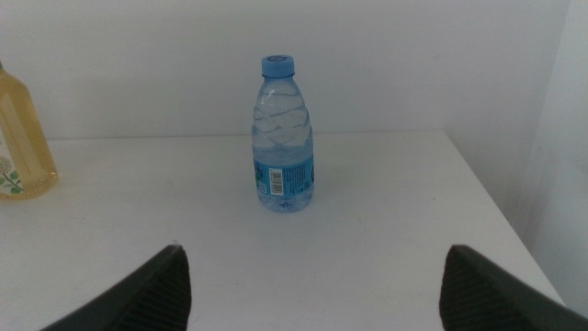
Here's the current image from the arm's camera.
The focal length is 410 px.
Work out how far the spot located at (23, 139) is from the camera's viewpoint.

48.8 cm

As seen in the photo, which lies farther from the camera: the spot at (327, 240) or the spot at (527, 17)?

the spot at (527, 17)

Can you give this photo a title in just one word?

Bottles

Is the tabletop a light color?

Yes, it is.

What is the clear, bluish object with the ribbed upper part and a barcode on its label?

A plastic water bottle

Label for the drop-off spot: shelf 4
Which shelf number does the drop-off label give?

Shelf 4

